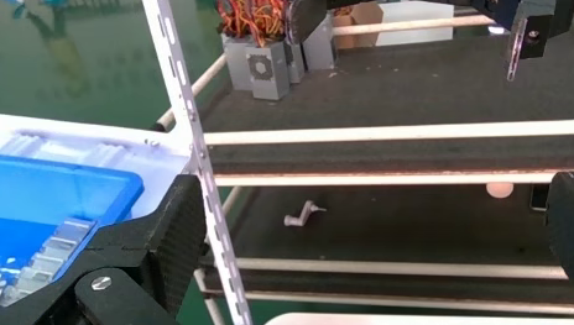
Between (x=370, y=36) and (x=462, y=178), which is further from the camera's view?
(x=370, y=36)

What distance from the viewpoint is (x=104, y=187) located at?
0.545 m

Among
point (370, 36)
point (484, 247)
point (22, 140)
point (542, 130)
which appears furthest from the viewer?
point (370, 36)

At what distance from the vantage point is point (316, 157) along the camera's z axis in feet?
3.952

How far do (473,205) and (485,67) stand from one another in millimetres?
414

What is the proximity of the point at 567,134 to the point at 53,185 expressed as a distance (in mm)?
938

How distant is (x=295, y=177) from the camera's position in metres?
1.220

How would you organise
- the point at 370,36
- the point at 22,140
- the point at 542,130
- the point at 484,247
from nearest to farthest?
the point at 22,140, the point at 542,130, the point at 484,247, the point at 370,36

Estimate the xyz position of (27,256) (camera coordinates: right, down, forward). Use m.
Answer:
(-0.245, 0.090, 0.539)

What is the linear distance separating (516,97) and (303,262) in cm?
69.0

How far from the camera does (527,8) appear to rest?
243 mm

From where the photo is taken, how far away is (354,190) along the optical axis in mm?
1711

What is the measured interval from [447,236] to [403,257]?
150 millimetres

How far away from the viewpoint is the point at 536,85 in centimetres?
128.9

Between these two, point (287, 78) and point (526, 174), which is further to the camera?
point (287, 78)

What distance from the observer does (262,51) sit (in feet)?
4.920

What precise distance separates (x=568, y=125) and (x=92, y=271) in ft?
3.591

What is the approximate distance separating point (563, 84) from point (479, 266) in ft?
1.646

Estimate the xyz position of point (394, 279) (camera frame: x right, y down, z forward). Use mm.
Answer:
(276, 302, 1360)

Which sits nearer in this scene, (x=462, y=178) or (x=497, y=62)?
(x=462, y=178)

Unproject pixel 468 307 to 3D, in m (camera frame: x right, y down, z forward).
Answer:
(0.445, 0.355, 1.277)

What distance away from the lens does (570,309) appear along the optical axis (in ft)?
4.086

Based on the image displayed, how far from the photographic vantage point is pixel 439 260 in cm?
138.8
